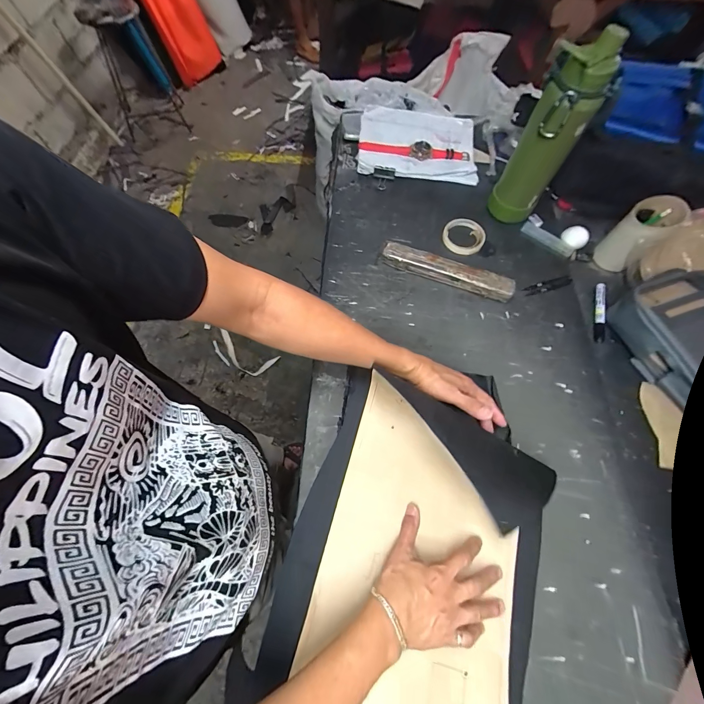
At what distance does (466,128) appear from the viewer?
0.809m

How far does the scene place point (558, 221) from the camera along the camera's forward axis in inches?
30.22

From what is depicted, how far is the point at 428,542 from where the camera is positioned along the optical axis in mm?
447

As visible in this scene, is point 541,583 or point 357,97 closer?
point 541,583

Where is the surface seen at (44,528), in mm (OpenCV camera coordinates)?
(-163, 94, 168)

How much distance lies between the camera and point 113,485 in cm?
21.4

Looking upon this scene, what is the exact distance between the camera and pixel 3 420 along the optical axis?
15.1cm

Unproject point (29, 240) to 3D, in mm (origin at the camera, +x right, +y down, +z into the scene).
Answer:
(-178, -61, 174)

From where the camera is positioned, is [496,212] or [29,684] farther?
[496,212]

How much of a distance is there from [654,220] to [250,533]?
2.846 feet

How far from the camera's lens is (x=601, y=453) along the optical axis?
514mm

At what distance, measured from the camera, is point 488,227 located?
2.248 feet

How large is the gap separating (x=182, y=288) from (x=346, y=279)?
1.292 ft

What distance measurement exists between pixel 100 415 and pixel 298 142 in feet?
8.297

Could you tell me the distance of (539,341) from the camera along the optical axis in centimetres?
59.1

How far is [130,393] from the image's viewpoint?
23.4 cm

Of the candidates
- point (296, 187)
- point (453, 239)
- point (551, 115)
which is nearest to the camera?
point (551, 115)

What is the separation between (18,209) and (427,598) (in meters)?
0.503

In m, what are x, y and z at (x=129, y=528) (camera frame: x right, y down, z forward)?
(-0.150, 0.119, 0.212)

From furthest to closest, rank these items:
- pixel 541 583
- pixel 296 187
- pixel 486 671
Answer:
pixel 296 187 → pixel 541 583 → pixel 486 671

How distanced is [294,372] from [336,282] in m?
0.886

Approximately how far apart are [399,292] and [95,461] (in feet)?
1.719

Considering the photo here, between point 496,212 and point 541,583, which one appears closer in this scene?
point 541,583
